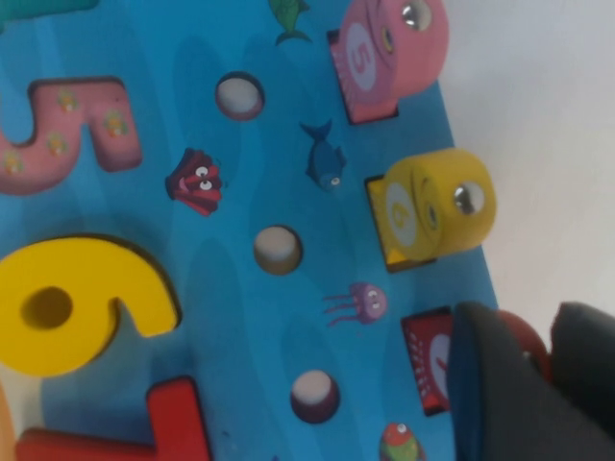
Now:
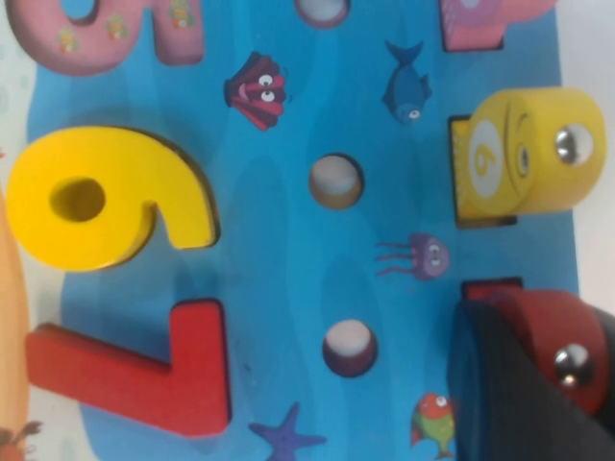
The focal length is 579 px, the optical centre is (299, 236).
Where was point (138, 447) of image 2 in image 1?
out of view
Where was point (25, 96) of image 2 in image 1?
out of view
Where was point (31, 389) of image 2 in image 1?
out of view
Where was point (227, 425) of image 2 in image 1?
out of view
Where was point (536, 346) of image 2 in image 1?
on the gripper
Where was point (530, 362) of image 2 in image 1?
on the gripper
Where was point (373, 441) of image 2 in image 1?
out of view
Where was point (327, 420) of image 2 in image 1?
out of view
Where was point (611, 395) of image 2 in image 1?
on the gripper
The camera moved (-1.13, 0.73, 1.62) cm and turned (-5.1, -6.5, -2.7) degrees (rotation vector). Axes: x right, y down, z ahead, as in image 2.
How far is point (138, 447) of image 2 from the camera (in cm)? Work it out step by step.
Match in image 1: out of view, so can't triangulate
Depth ≈ 12.6 cm
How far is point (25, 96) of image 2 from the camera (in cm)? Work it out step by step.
Match in image 1: out of view, so can't triangulate
Depth ≈ 12.8 cm
